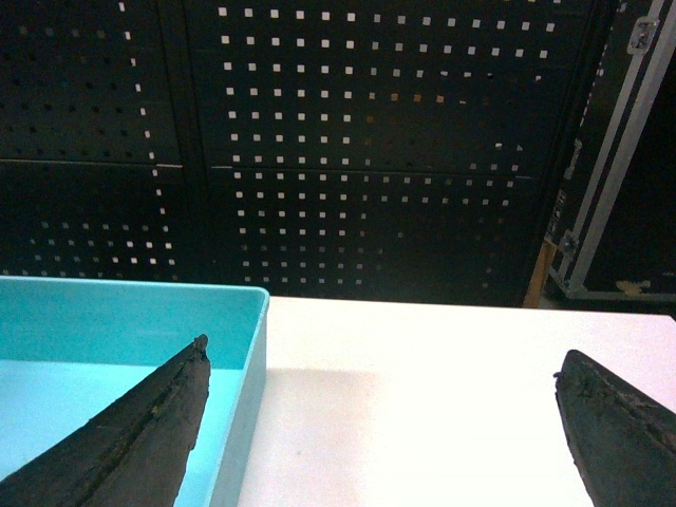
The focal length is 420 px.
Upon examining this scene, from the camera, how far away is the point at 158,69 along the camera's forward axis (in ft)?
2.135

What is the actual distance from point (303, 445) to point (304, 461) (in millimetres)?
15

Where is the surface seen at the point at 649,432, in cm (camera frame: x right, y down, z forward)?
(5.2, 2.9, 7.3)

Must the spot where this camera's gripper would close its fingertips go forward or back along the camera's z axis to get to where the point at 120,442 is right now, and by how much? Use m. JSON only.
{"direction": "back", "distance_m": 0.033}

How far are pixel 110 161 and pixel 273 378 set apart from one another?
54.1 cm

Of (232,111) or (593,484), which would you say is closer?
(593,484)

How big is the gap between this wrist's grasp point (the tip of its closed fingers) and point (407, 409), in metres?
0.327

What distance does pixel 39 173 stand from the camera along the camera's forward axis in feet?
2.448

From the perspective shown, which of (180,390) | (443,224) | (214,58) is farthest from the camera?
(443,224)

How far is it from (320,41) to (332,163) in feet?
0.622

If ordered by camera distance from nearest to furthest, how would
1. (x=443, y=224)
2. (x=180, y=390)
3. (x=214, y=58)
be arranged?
1. (x=180, y=390)
2. (x=214, y=58)
3. (x=443, y=224)

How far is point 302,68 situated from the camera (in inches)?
25.54

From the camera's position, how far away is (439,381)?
0.435 m

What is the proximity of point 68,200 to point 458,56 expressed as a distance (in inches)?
28.48

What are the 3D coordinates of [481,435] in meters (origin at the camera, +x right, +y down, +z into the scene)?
(0.122, 0.156, 0.381)

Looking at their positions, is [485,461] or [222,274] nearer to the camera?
[485,461]

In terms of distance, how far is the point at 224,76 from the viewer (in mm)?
655

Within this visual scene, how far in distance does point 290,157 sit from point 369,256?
24.1 cm

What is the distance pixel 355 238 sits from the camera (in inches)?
31.84

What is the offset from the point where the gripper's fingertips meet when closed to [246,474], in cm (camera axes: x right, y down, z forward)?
(-8.9, 14.8, 23.8)

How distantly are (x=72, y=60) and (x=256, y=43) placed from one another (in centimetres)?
28.8

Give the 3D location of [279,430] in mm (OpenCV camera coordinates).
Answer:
(-59, 150, 377)

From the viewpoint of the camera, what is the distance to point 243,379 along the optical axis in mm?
284

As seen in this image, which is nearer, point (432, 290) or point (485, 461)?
point (485, 461)

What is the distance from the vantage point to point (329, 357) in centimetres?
46.0

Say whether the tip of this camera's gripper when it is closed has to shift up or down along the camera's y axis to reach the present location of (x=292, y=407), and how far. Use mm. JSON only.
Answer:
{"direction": "down", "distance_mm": 114}

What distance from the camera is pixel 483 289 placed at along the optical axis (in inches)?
34.42
